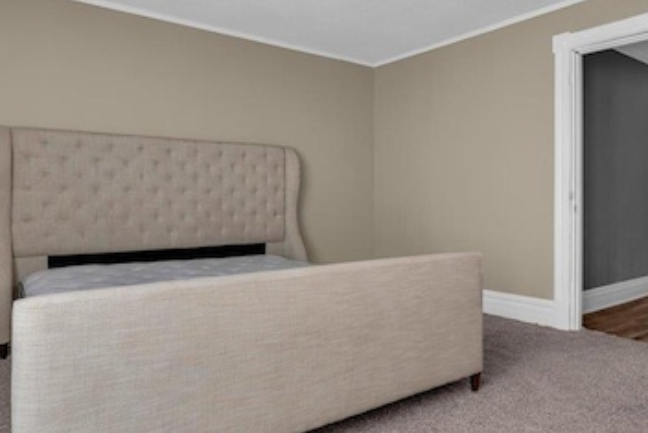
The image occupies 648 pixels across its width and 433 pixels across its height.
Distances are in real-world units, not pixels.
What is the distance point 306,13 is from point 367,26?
56 cm

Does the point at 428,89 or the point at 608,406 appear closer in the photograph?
the point at 608,406

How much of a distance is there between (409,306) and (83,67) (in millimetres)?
2785

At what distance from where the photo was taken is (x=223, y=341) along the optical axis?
160 cm

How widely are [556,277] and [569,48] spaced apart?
1.63m

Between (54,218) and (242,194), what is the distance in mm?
1372

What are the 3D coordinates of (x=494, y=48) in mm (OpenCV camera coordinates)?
(1368, -1354, 3991)

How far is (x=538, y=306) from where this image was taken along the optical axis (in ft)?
12.4

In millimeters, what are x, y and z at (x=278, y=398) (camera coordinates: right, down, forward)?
(-161, 639, 1752)

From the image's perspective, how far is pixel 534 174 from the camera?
12.3ft

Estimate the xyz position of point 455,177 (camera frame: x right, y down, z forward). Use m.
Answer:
(1.14, -0.34, 4.33)

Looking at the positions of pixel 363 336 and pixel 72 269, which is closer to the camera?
pixel 363 336

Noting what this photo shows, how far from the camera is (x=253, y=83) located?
13.8 feet

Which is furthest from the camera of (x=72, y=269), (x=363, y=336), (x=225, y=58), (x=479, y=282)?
(x=225, y=58)

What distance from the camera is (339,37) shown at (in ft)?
14.0

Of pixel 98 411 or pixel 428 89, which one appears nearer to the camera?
pixel 98 411

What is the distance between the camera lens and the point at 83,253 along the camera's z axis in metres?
3.26

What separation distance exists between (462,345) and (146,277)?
1756mm

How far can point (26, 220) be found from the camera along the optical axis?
3064mm

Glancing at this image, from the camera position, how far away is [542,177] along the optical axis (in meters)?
3.71

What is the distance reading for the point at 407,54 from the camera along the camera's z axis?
15.5 feet

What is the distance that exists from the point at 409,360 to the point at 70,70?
2908 millimetres

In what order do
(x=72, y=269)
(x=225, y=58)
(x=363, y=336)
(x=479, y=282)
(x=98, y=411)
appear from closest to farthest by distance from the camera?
(x=98, y=411) < (x=363, y=336) < (x=479, y=282) < (x=72, y=269) < (x=225, y=58)
